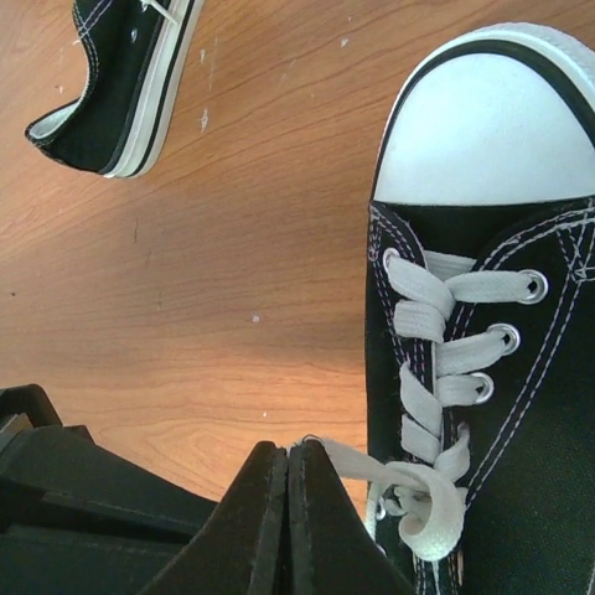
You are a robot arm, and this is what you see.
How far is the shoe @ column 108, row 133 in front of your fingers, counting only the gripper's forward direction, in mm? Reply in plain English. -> The gripper's remaining advance to be level with the shoe @ column 108, row 133 is 235 mm.
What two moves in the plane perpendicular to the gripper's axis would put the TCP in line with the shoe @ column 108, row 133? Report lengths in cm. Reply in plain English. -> To line the gripper up with the shoe @ column 108, row 133 in its own frame, it should move 11.4 cm left and 3.4 cm up.
